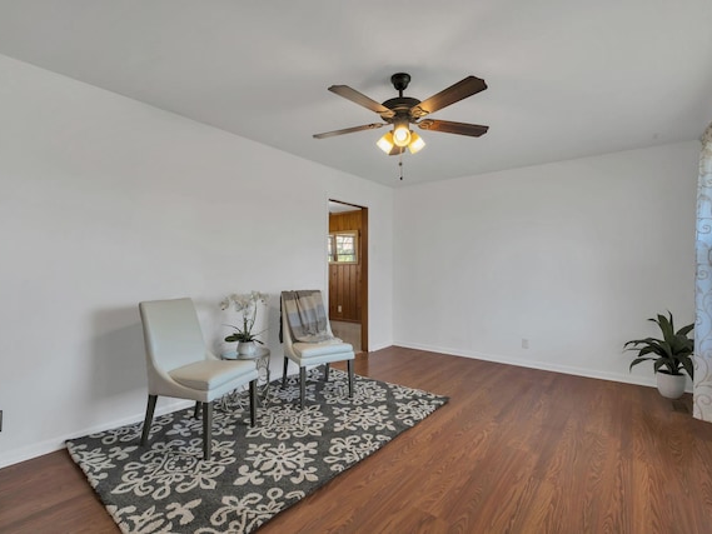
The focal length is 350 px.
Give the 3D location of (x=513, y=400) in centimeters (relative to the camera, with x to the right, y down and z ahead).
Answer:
(146, 124, 326)

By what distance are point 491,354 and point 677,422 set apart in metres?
2.03

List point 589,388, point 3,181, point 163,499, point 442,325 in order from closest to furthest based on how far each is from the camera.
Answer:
point 163,499 → point 3,181 → point 589,388 → point 442,325

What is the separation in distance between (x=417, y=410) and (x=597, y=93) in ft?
9.13

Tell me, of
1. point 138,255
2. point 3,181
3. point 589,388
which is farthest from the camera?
point 589,388

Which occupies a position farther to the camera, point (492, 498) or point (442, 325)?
point (442, 325)

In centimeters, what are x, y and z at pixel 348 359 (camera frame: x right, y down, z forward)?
(-7, 86, 331)

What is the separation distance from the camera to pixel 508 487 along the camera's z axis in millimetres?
1991

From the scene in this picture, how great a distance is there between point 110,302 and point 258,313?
51.7 inches

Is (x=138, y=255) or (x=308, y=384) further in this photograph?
(x=308, y=384)

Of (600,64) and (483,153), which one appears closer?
(600,64)

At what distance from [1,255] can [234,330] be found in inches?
68.5

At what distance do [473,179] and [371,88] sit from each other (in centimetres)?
275

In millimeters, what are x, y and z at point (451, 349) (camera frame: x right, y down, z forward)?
(1349, 1169, 4993)

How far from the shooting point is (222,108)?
114 inches

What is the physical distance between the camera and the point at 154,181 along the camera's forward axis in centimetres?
294

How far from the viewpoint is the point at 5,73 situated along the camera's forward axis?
7.41 feet

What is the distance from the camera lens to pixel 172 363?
8.39 ft

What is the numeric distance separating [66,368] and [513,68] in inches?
141

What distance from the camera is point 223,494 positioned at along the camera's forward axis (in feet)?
6.23

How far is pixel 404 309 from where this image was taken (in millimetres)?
5468

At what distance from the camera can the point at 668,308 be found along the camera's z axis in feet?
11.7

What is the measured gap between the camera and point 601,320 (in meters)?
3.91
